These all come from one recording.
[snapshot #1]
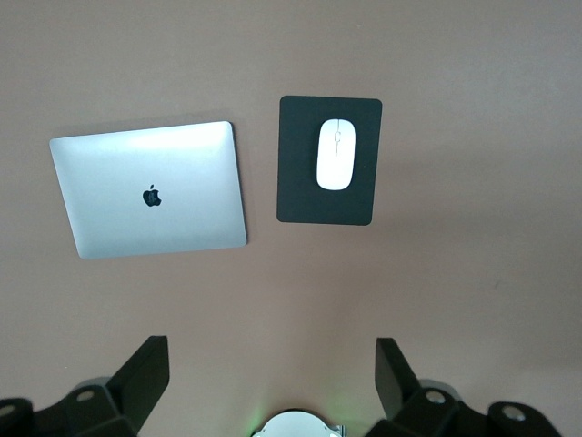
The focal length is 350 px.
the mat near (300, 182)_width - 6.4 inches
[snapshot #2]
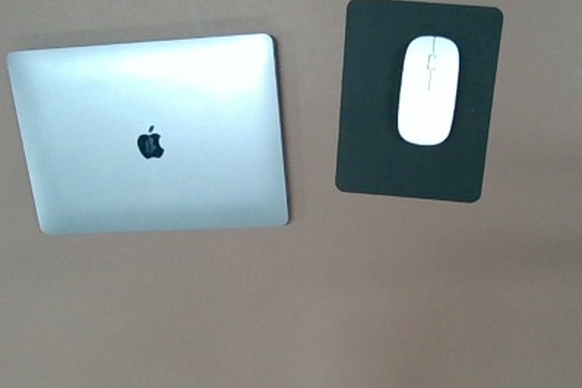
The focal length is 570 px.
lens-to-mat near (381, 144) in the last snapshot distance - 24.9 inches
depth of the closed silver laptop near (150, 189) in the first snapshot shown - 23.4 inches
